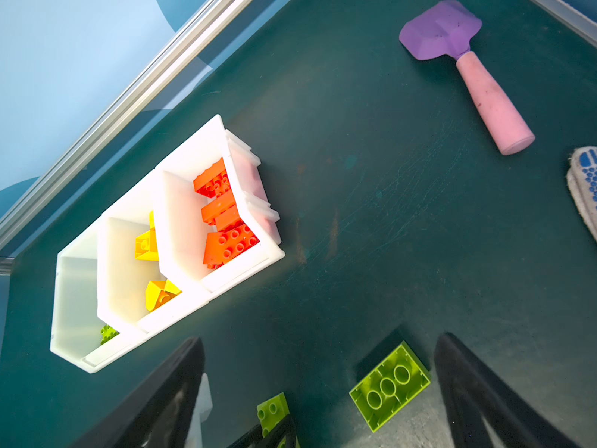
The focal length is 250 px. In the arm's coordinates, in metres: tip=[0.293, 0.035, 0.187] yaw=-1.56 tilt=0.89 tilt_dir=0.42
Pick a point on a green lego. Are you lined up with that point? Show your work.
Green lego: at (399, 378)
Spot straight below the gripper: (387, 317)
Gap right in the image ≈ 0.008 m
Gap up in the image ≈ -0.044 m
Image right, in the arm's axes = (cos(yaw), sin(yaw)) = (cos(-1.56), sin(-1.56)) = (0.011, -1.000)
Image up, in the arm's axes = (-sin(yaw), cos(yaw)) = (1.000, 0.011)
Move = gap right · image right + gap up · image up = 0.008 · (0.011, -1.000) + (-0.044) · (1.000, 0.011) = (-0.044, -0.008) m
Target = tip + move = (0.293, 0.035) + (-0.044, -0.008) = (0.249, 0.027) m
Length of the move = √((-0.044)² + (-0.008)²) = 0.045 m
Lined up (within 0.02 m)? 0.045 ≥ 0.02, so no
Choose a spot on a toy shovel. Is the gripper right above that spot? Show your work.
Toy shovel: at (438, 33)
Spot straight below the gripper: (387, 317)
Gap right in the image ≈ 0.088 m
Gap up in the image ≈ 0.271 m
Image right, in the arm's axes = (cos(yaw), sin(yaw)) = (cos(-1.56), sin(-1.56)) = (0.011, -1.000)
Image up, in the arm's axes = (-sin(yaw), cos(yaw)) = (1.000, 0.011)
Move = gap right · image right + gap up · image up = 0.088 · (0.011, -1.000) + 0.271 · (1.000, 0.011) = (0.272, -0.085) m
Target = tip + move = (0.293, 0.035) + (0.272, -0.085) = (0.565, -0.050) m
Length of the move = √(0.272² + (-0.085)²) = 0.285 m
Lined up (within 0.02 m)? 0.285 ≥ 0.02, so no
